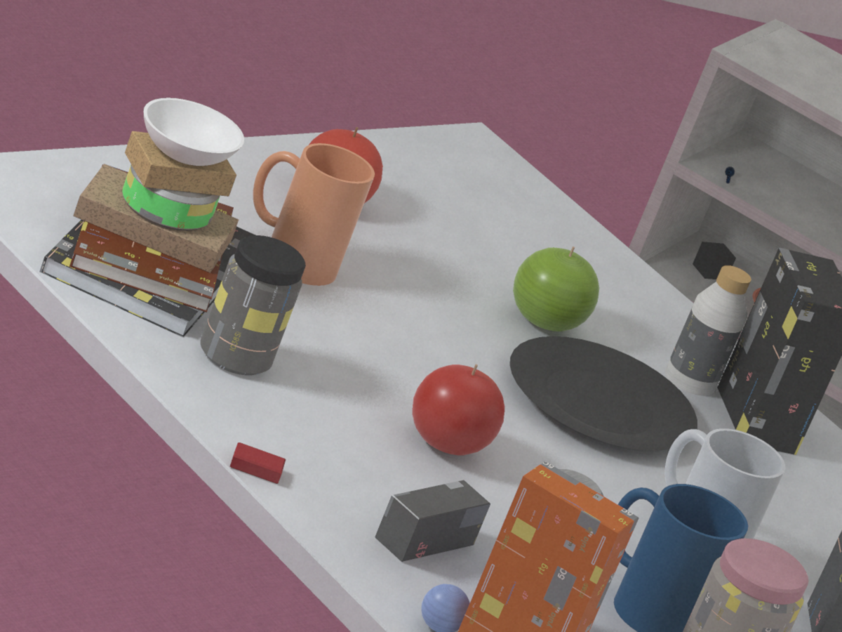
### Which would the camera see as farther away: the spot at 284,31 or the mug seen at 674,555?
The spot at 284,31, I'd say.

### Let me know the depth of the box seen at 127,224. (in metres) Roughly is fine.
It's about 3.3 m away.

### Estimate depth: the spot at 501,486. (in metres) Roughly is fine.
Maybe 3.2 m.

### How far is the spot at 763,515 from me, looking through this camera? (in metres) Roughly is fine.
Estimated at 3.2 m.

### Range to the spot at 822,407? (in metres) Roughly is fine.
Maybe 4.6 m.

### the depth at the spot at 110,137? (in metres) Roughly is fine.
Close to 5.4 m.

